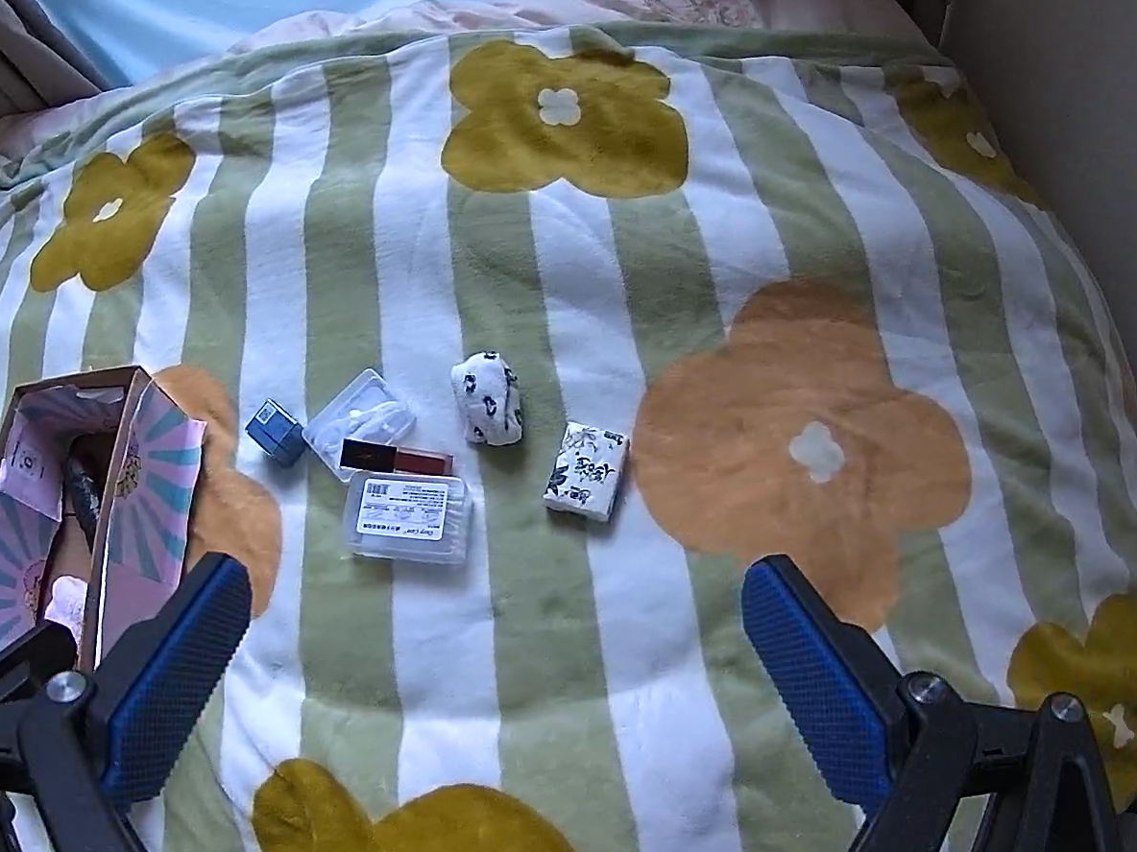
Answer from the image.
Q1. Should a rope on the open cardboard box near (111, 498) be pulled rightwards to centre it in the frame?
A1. Yes.

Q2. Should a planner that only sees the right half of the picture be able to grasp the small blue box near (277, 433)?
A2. No.

